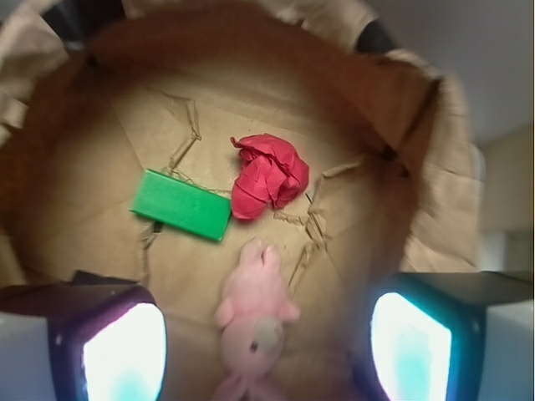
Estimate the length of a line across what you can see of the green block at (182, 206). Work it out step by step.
True size: about 3.1 cm
Edge pixels: (175, 227), (190, 184)
Size in the image = sqrt((190 - 175)^2 + (227 - 184)^2) = 46 px
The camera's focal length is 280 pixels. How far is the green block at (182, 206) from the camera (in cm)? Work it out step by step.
Distance from the camera = focal length * true size / size in the image = 280 * 3.1 / 46 = 18.9 cm
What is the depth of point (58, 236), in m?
0.19
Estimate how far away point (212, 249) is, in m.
0.19
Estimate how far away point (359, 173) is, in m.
0.21
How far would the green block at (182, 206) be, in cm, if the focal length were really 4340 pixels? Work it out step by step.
Distance from the camera = focal length * true size / size in the image = 4340 * 3.1 / 46 = 292.5 cm
